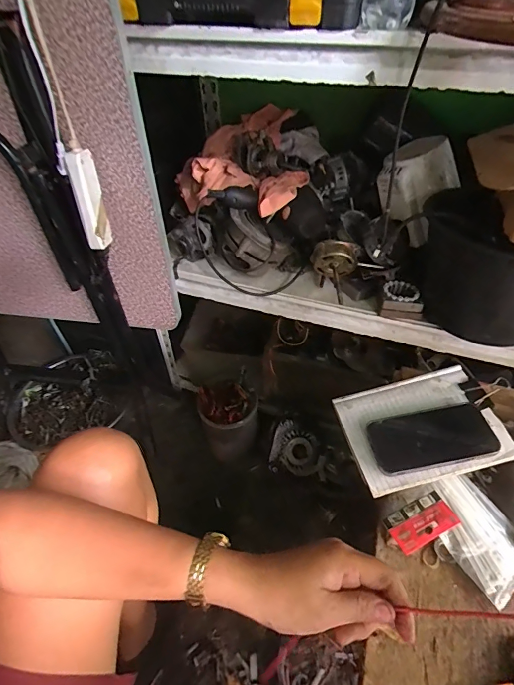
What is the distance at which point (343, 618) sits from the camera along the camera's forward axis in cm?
28.8

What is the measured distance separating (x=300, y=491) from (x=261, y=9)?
0.858 m

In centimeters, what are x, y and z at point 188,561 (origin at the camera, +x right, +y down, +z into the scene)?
(-5.4, 17.5, 31.0)

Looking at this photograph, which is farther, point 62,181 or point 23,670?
point 62,181

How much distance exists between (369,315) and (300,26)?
0.416 m

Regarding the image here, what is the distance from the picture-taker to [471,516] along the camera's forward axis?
0.489 metres

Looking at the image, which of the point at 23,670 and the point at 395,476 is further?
the point at 395,476

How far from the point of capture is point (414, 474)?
51.2 cm

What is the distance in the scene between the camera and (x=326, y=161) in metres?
0.754

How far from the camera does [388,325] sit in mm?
680

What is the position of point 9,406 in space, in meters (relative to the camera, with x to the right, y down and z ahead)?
(-0.618, 0.161, 0.971)

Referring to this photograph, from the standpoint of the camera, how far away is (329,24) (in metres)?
0.430

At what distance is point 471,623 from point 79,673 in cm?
41.6

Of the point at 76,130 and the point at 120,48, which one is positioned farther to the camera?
the point at 76,130

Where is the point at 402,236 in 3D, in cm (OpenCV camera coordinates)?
(26.4, -19.3, 70.6)

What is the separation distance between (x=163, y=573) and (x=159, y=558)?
0.011 metres

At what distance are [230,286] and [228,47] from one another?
0.372 m

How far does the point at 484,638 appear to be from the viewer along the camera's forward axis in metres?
0.426

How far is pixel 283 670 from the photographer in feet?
2.150

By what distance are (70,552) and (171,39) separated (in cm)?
56.9

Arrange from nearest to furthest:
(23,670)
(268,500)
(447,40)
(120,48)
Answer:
(23,670)
(447,40)
(120,48)
(268,500)

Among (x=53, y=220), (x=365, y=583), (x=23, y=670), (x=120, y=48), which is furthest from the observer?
(x=53, y=220)

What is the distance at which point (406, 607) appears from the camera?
28.9 cm
